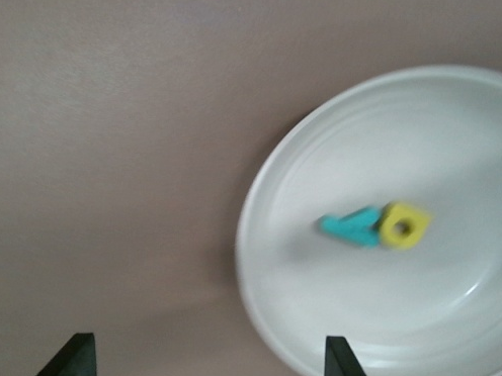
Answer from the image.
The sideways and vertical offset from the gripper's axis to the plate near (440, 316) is 141 millimeters to the right and 24 millimeters down.
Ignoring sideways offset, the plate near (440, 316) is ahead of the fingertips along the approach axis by 83 millimeters.
